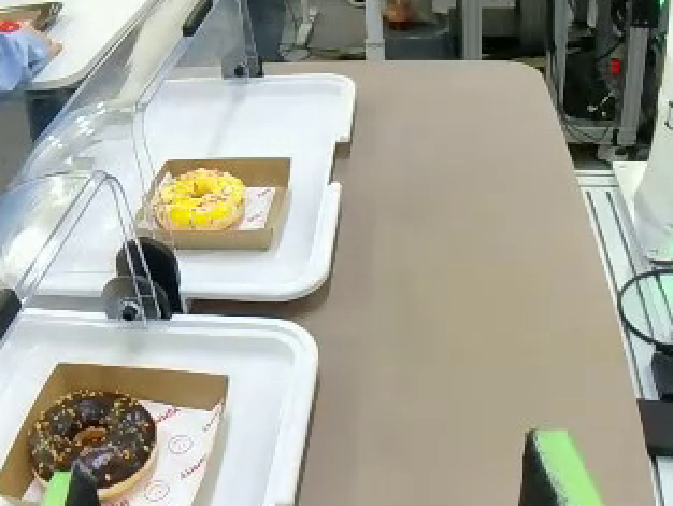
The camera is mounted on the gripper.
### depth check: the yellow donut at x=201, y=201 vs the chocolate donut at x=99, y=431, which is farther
the yellow donut

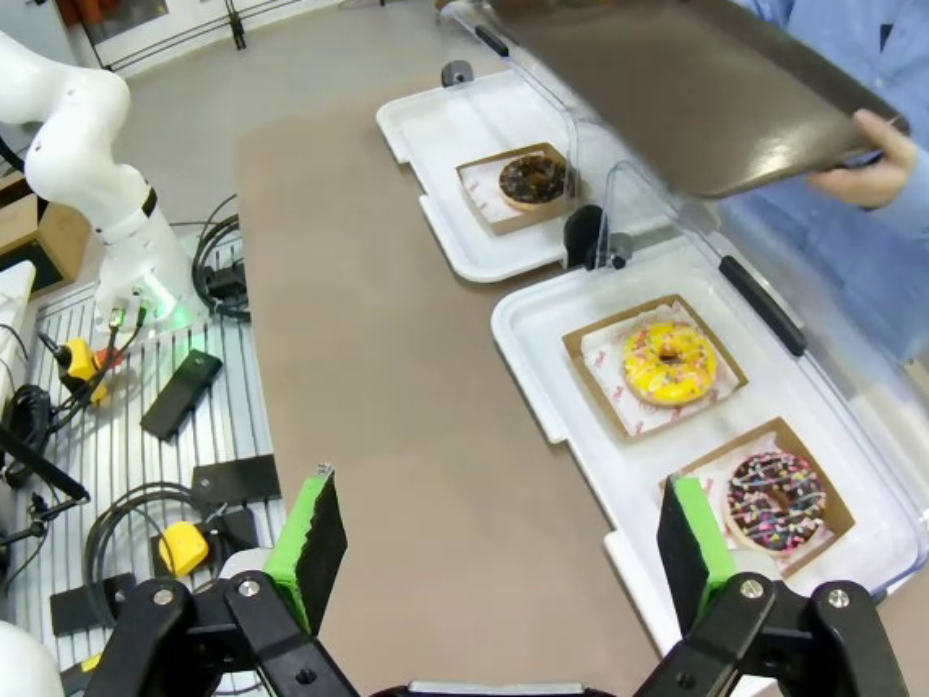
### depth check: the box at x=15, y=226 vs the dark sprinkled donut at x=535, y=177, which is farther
the box

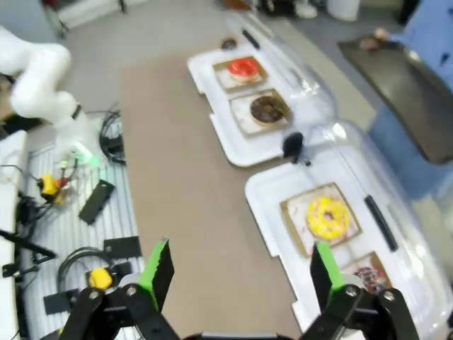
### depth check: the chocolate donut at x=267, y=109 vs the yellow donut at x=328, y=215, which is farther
the chocolate donut

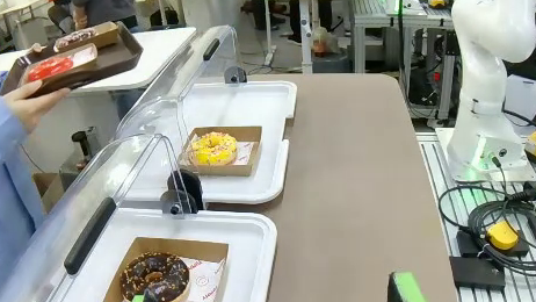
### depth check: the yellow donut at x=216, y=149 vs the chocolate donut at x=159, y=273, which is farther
the yellow donut

